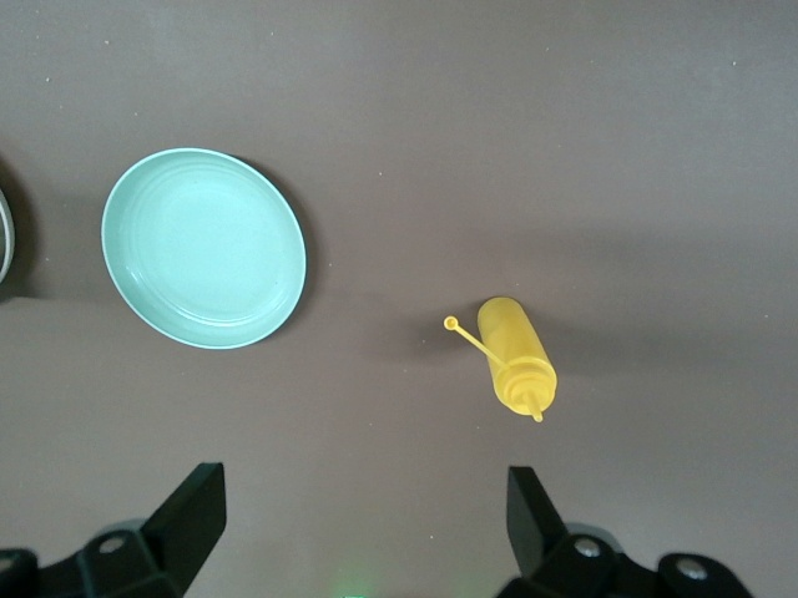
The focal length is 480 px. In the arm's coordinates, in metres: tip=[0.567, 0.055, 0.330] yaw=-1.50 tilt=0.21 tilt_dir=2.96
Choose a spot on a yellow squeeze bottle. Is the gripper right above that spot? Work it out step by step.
Yellow squeeze bottle: pixel (521, 373)
Going straight down, the gripper lands at: (404, 256)
Gap right in the picture ~ 0.090 m
Gap up in the picture ~ -0.054 m
Picture right, in the arm's axes = (cos(yaw), sin(yaw)) = (cos(-1.50), sin(-1.50)) = (0.071, -0.997)
Picture up, in the arm's axes = (-sin(yaw), cos(yaw)) = (0.997, 0.071)
Move = gap right * picture right + gap up * picture up = 0.090 * (0.071, -0.997) + (-0.054) * (0.997, 0.071) = (-0.047, -0.094) m
Target = tip + move = (0.567, 0.055) + (-0.047, -0.094) = (0.520, -0.039) m
Length of the move = sqrt((-0.047)**2 + (-0.094)**2) = 0.105 m
Lined up (within 0.02 m)? 0.105 >= 0.02, so no
